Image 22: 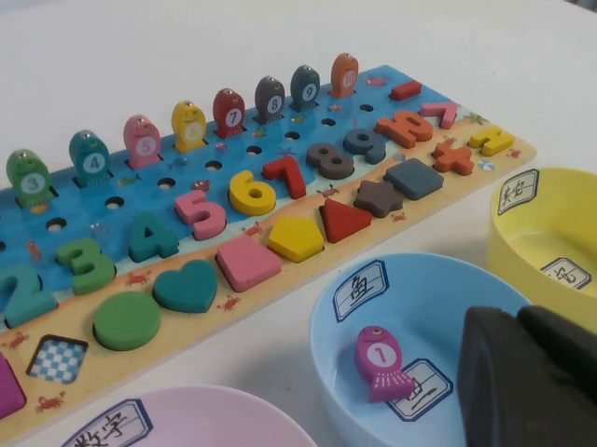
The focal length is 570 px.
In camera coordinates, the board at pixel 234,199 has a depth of 391 millimeters.
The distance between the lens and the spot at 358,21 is 660 millimeters.
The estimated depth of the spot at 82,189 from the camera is 395 millimeters.
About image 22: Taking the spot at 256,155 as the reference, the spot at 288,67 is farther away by 118 millimeters.
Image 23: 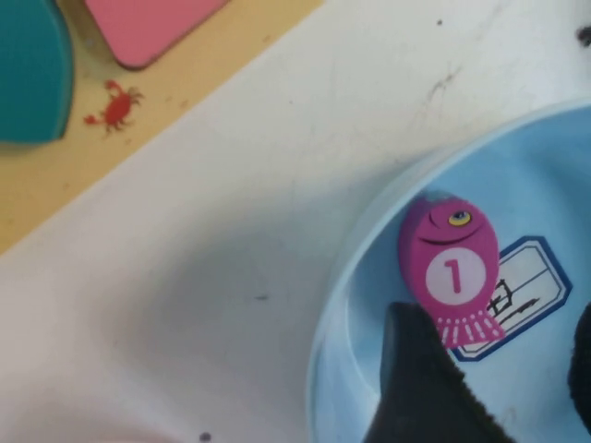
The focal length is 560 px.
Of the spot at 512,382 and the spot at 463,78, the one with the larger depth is the spot at 512,382.
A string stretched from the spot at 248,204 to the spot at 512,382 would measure 93 millimeters.
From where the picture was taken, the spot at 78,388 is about 157 millimeters away.
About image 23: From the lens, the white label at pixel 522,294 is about 158 millimeters away.
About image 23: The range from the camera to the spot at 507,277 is 156 millimeters.
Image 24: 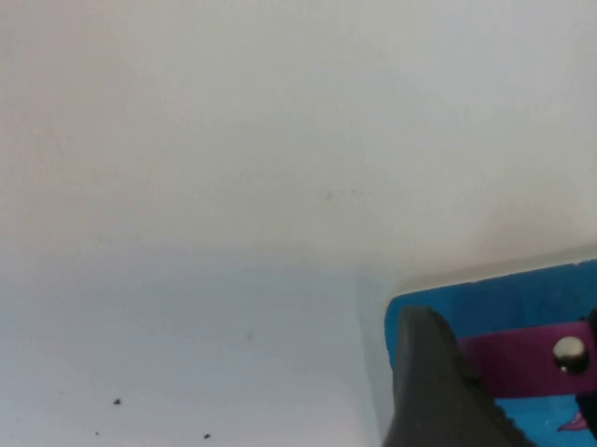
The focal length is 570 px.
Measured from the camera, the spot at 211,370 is 155 millimeters away.
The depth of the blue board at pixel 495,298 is 142 millimeters.
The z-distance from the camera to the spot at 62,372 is 159 millimeters.
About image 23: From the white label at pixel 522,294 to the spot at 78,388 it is 126 millimeters.
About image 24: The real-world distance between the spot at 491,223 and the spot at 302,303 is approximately 54 millimeters.
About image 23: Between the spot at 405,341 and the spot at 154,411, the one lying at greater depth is the spot at 154,411.
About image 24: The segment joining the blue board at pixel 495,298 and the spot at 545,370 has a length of 31 millimeters.
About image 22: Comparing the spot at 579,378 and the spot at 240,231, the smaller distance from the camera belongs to the spot at 579,378.
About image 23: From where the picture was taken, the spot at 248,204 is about 147 millimeters away.
